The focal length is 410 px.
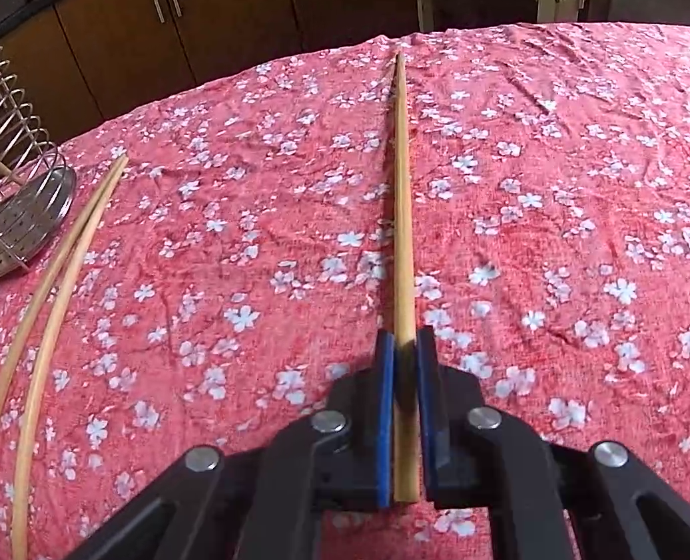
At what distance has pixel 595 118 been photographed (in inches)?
7.16

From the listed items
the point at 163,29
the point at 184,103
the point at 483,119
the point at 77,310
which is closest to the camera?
the point at 77,310

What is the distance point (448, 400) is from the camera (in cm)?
8.9

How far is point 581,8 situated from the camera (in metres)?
0.438

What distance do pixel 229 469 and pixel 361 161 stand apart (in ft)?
0.484

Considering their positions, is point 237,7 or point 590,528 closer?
point 590,528

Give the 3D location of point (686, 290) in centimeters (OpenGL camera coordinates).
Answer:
(12.7, -0.8, -11.5)

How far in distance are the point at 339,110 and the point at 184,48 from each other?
1152mm

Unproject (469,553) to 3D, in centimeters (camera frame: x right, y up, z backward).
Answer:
(3.0, -7.5, -8.8)

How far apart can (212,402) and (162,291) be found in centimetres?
5.7

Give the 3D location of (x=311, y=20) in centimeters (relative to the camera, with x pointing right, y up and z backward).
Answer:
(-13.0, 78.9, -107.8)

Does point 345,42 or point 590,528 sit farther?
point 345,42

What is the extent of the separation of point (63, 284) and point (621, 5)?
1676 millimetres

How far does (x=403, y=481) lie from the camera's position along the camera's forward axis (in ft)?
0.335

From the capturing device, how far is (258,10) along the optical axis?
3.326 ft

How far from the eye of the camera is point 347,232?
0.529 ft

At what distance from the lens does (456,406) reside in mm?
87

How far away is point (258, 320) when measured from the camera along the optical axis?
0.144 m

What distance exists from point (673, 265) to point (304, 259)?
0.147m

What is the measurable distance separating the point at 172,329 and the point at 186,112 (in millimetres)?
168

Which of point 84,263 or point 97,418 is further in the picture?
point 84,263

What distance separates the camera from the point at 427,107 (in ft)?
0.671

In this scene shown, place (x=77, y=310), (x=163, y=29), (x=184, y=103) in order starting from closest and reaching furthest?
(x=77, y=310), (x=184, y=103), (x=163, y=29)
